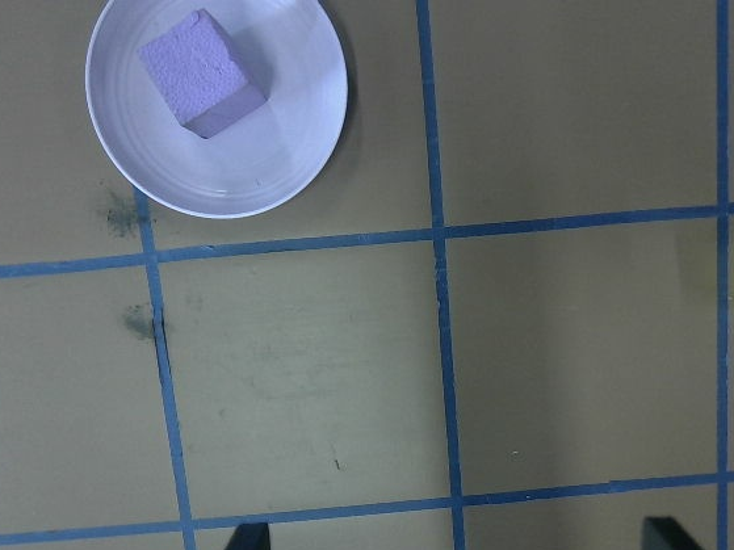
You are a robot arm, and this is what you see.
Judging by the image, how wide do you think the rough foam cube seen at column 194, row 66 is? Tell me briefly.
5.9 cm
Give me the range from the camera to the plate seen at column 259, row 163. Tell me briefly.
Roughly 48.9 cm from the viewpoint.
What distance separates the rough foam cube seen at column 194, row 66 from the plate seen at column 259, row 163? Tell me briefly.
That's roughly 9.2 cm.
